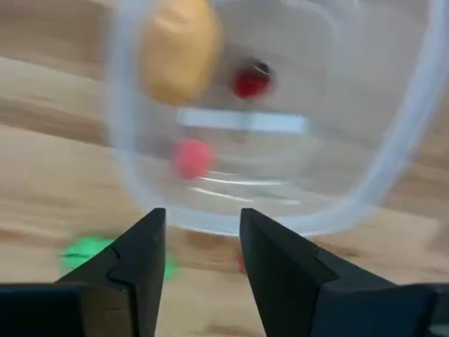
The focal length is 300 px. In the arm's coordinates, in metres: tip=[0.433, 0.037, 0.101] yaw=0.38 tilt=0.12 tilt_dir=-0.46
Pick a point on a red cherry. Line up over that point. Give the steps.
Red cherry: pixel (252, 80)
Going straight down, the gripper lands at: (183, 131)
Error right in the image ≈ 0.040 m
Error up in the image ≈ 0.036 m
Image right, in the arm's axes = (cos(yaw), sin(yaw)) = (cos(0.38), sin(0.38)) = (0.929, 0.371)
Image up, in the arm's axes = (-sin(yaw), cos(yaw)) = (-0.371, 0.929)
Move = error right × image right + error up × image up = 0.040 × (0.929, 0.371) + 0.036 × (-0.371, 0.929) = (0.024, 0.048) m
New position = tip + move = (0.433, 0.037) + (0.024, 0.048) = (0.457, 0.085) m
Distance to move = √(0.024² + 0.048²) = 0.054 m
Lined up before the move (within 0.02 m)? 0.054 ≥ 0.02, so no
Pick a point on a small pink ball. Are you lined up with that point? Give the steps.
Small pink ball: pixel (192, 160)
Going straight down, the gripper lands at: (183, 131)
Error right in the image ≈ 0.006 m
Error up in the image ≈ -0.022 m
Image right, in the arm's axes = (cos(yaw), sin(yaw)) = (cos(0.38), sin(0.38)) = (0.929, 0.371)
Image up, in the arm's axes = (-sin(yaw), cos(yaw)) = (-0.371, 0.929)
Move = error right × image right + error up × image up = 0.006 × (0.929, 0.371) + (-0.022) × (-0.371, 0.929) = (0.014, -0.018) m
New position = tip + move = (0.433, 0.037) + (0.014, -0.018) = (0.447, 0.019) m
Distance to move = √(0.014² + (-0.018)²) = 0.023 m
Lined up (within 0.02 m)? 0.023 ≥ 0.02, so no
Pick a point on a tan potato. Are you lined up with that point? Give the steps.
Tan potato: pixel (181, 37)
Going straight down, the gripper lands at: (183, 131)
Error right in the image ≈ -0.004 m
Error up in the image ≈ 0.060 m
Image right, in the arm's axes = (cos(yaw), sin(yaw)) = (cos(0.38), sin(0.38)) = (0.929, 0.371)
Image up, in the arm's axes = (-sin(yaw), cos(yaw)) = (-0.371, 0.929)
Move = error right × image right + error up × image up = -0.004 × (0.929, 0.371) + 0.060 × (-0.371, 0.929) = (-0.026, 0.054) m
New position = tip + move = (0.433, 0.037) + (-0.026, 0.054) = (0.407, 0.091) m
Distance to move = √((-0.026)² + 0.054²) = 0.060 m
Lined up (within 0.02 m)? 0.060 ≥ 0.02, so no
